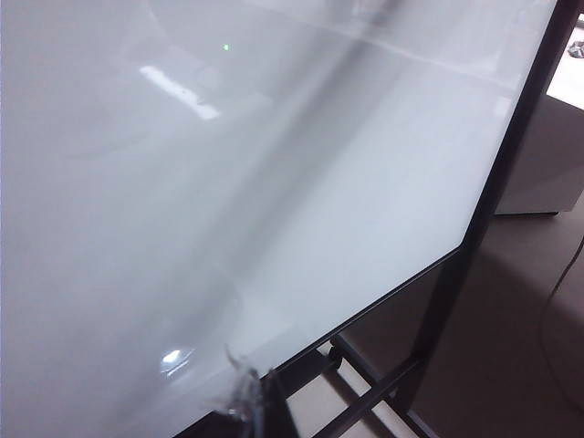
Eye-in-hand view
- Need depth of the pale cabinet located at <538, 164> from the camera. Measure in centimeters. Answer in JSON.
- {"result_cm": 157.3}
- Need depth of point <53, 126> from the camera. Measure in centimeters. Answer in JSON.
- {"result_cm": 21.8}
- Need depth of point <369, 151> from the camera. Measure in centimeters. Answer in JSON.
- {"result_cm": 39.8}
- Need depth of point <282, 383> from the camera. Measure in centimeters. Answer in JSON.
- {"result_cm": 49.8}
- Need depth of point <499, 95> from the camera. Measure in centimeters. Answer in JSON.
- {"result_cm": 49.9}
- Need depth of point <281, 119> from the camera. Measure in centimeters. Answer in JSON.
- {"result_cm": 31.1}
